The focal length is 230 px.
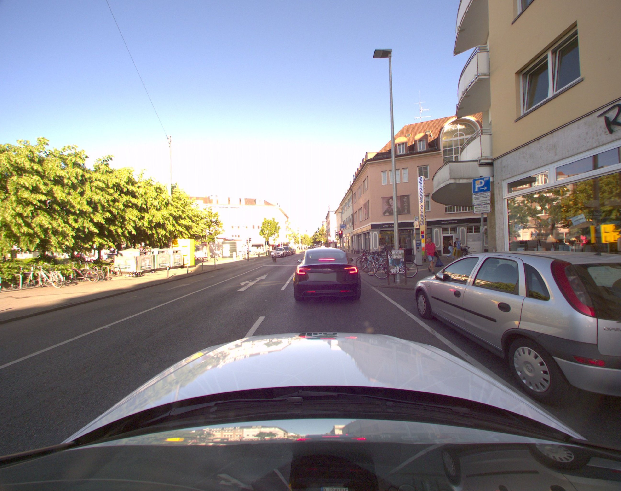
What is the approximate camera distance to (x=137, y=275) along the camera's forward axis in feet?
45.2

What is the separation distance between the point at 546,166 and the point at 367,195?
74.6 feet

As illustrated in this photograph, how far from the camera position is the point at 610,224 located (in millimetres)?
5399

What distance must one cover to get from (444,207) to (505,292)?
25.2m

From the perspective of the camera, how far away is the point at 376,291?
7.38m

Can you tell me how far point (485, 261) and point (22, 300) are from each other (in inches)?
521

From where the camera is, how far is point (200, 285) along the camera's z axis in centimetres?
1014

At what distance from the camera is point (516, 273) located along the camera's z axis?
2598 millimetres

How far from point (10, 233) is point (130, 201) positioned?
18.8ft

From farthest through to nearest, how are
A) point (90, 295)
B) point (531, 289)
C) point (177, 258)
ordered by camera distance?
point (177, 258)
point (90, 295)
point (531, 289)

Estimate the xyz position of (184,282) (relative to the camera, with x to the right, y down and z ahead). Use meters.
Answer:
(-6.53, 1.90, 11.61)

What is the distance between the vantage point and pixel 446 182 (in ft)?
29.1

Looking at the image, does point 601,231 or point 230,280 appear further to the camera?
point 230,280

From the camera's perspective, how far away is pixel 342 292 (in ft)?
18.9

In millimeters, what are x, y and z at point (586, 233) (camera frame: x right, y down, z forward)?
(6776, -249, 5786)

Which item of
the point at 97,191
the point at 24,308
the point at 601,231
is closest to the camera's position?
the point at 601,231

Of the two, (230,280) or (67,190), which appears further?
(67,190)

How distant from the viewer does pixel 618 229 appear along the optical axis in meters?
5.36

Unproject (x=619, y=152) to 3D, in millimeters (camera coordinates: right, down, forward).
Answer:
(6632, -1969, 5062)

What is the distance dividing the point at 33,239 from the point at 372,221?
25769mm

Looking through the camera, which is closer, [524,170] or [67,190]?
[524,170]

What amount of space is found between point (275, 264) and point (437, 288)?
17036 mm

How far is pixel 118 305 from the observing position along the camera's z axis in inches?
273
